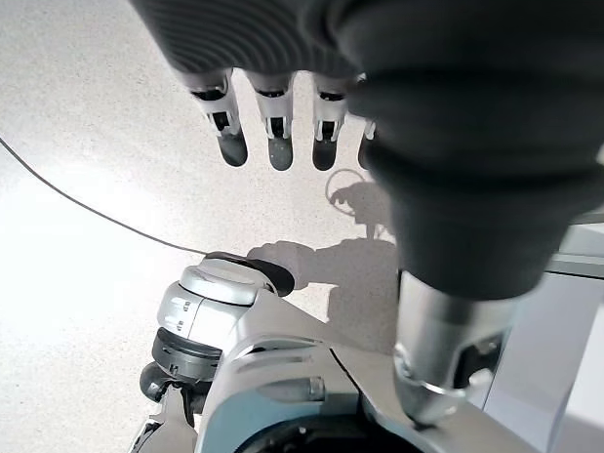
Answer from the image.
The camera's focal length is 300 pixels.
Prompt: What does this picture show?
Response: A robot's wrist camera looks past its dark ribbed hand and metal-jointed fingers at a white and grey robot body standing on a pale speckled floor.

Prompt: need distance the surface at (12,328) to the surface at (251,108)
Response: About 508 millimeters.

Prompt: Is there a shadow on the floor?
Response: Yes, there is.

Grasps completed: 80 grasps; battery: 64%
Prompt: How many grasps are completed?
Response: 80 grasps

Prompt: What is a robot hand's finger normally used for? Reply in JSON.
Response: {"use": "gripping and handling objects"}

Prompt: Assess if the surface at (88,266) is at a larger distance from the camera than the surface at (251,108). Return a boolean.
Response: False

